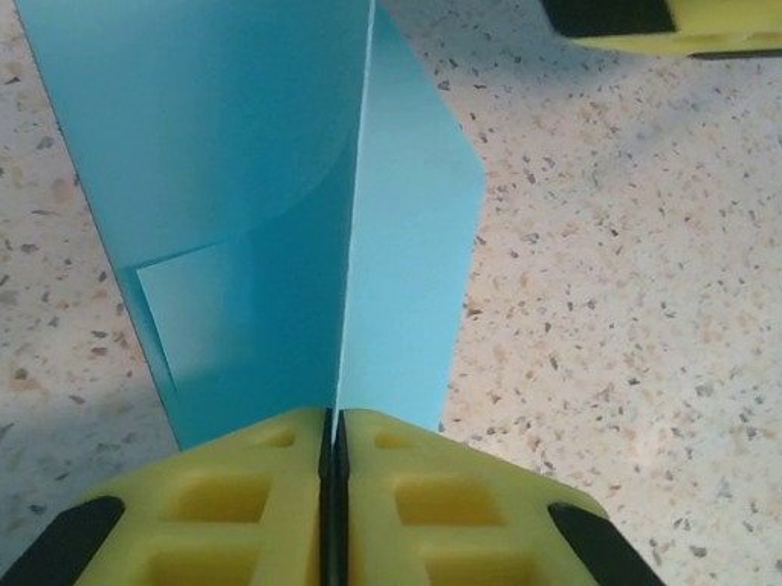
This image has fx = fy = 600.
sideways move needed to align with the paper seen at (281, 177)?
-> Left 1.2 centimeters.
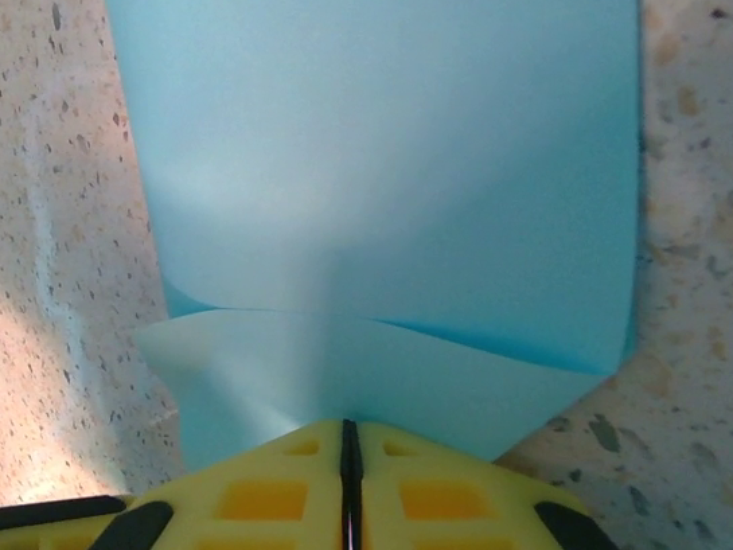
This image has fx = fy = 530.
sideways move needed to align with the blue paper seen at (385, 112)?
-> Right 0.4 centimeters.
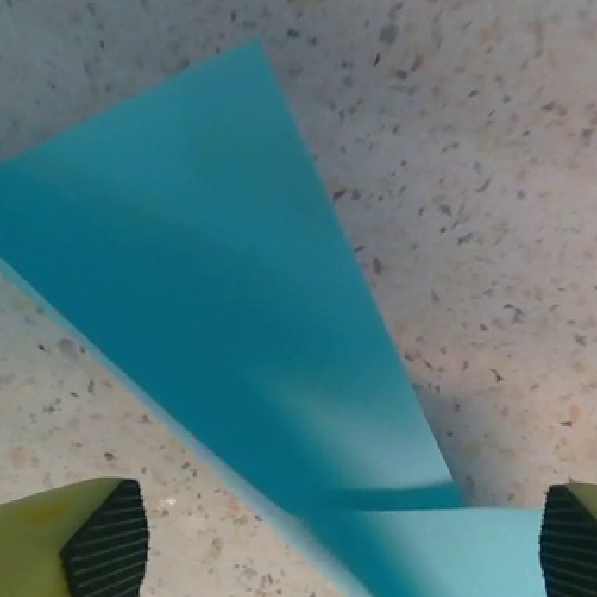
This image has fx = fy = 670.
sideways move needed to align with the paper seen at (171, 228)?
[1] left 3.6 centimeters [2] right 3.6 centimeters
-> 1
